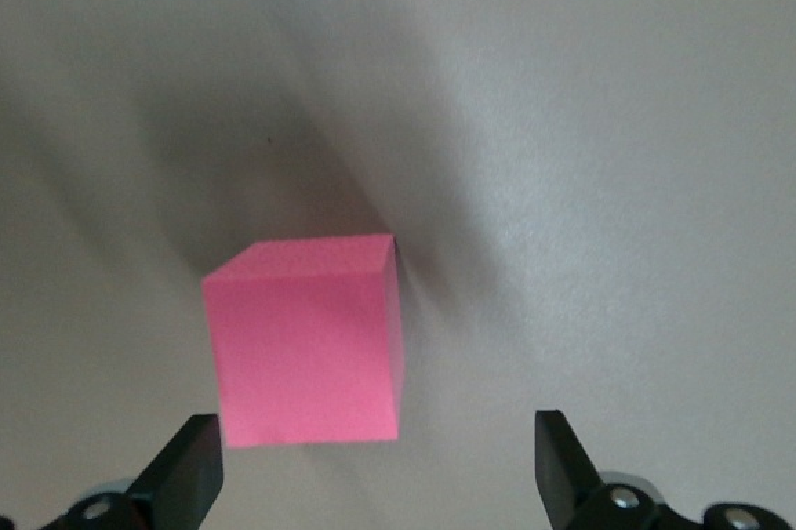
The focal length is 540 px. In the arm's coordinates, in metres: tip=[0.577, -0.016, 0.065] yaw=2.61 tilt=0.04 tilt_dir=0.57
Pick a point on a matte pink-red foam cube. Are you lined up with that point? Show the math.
Matte pink-red foam cube: pixel (305, 325)
Where the gripper would land: (381, 403)
Gap right in the picture ≈ -0.023 m
Gap up in the picture ≈ 0.027 m
Picture right, in the arm's axes = (cos(yaw), sin(yaw)) = (cos(2.61), sin(2.61)) = (-0.862, 0.507)
Picture up, in the arm's axes = (-sin(yaw), cos(yaw)) = (-0.507, -0.862)
Move = gap right × picture right + gap up × picture up = -0.023 × (-0.862, 0.507) + 0.027 × (-0.507, -0.862) = (0.006, -0.035) m
Target = tip + move = (0.577, -0.016) + (0.006, -0.035) = (0.583, -0.051) m
Distance to move = √(0.006² + (-0.035)²) = 0.036 m
Lined up (within 0.02 m)? 0.036 ≥ 0.02, so no
